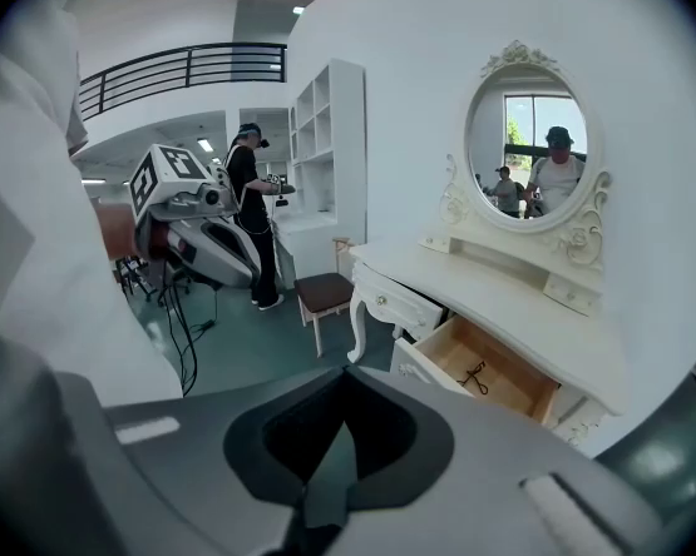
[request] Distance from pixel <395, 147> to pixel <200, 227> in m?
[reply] My estimate is 1.19 m.
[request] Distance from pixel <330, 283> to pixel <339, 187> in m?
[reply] My estimate is 0.67 m.
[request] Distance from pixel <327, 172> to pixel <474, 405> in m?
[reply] My estimate is 1.87 m.
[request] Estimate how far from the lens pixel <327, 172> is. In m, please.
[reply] 1.61 m or so.
